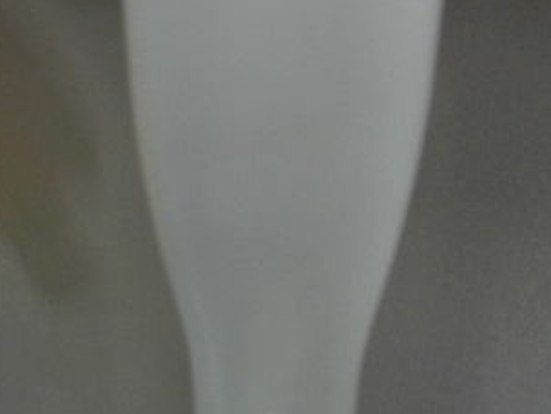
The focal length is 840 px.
Q1. Judging by depth only, is the point at [133, 369] nearer to the viewer than the point at [522, 51]?
[1] Yes
[2] No
A1. [2]

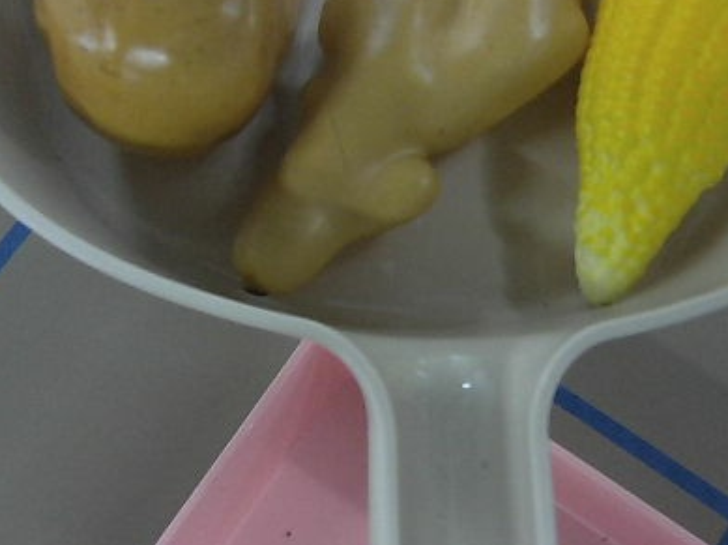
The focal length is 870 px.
Q2. Judging by depth only, is the point at [450, 139] nearer to the viewer than the point at [403, 544]?
[1] Yes
[2] No
A2. [2]

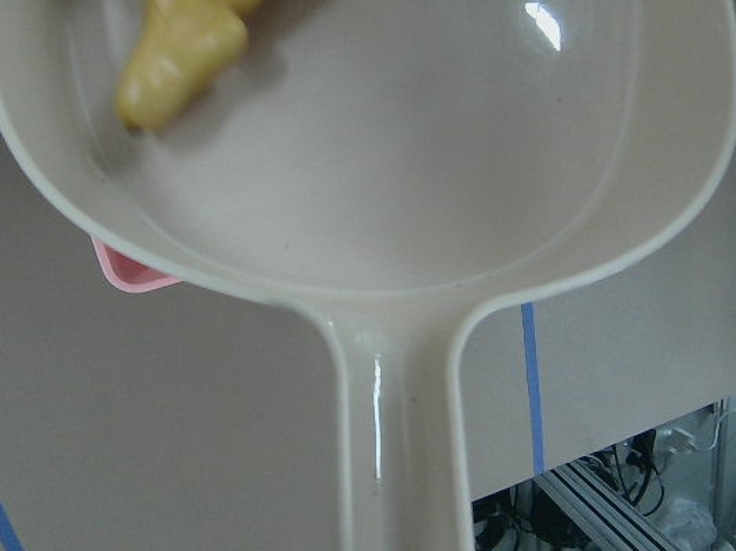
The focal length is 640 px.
Q3. Judging by depth only, is the point at [251, 233] nearer to the viewer than the point at [138, 351]?
[1] Yes
[2] No
A3. [1]

